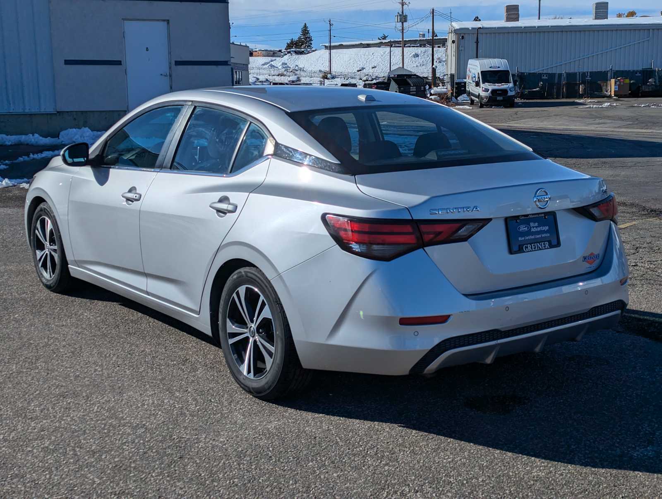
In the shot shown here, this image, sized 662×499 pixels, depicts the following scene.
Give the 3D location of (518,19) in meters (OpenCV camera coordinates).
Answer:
(17.99, -22.05, 72.00)

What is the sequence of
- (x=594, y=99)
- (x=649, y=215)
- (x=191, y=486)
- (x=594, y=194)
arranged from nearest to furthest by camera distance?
(x=191, y=486) → (x=594, y=194) → (x=649, y=215) → (x=594, y=99)

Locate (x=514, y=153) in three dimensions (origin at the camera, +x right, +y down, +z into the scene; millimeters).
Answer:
(1001, -526, 4098)

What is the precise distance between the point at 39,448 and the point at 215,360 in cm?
131

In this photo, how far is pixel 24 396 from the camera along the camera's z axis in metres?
3.99

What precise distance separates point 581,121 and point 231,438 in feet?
96.0

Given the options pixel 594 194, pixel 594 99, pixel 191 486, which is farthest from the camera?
pixel 594 99

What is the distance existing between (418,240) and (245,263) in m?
1.03

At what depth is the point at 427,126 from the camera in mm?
4391

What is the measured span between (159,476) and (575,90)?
184 feet

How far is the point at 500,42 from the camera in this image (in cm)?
5788

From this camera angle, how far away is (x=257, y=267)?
3.74 meters

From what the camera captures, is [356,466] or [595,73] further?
[595,73]

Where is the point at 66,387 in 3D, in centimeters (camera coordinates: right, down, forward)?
(-145, 76, 412)

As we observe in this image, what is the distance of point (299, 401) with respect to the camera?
12.8 feet

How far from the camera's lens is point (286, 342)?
11.9ft

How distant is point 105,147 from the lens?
5.32m

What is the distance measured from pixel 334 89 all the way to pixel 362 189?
152 centimetres

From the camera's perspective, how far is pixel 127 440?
3475 mm

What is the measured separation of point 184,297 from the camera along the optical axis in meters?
4.38

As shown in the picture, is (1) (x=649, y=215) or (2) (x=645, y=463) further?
(1) (x=649, y=215)

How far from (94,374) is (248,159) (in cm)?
153

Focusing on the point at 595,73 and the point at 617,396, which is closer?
the point at 617,396
